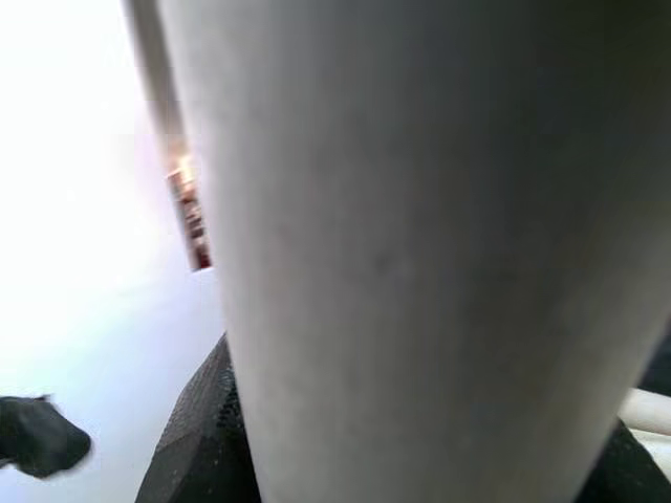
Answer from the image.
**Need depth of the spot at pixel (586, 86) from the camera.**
1.6 in or so.

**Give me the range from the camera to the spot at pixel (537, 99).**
That's 1.6 in.

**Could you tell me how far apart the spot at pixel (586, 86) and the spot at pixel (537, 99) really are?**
Looks like 0.2 in.

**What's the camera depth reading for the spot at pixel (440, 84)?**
Its depth is about 1.6 in.

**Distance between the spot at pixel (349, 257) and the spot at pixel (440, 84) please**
Best guess: 0.8 in.

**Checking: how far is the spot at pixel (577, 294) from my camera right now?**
1.9 in.

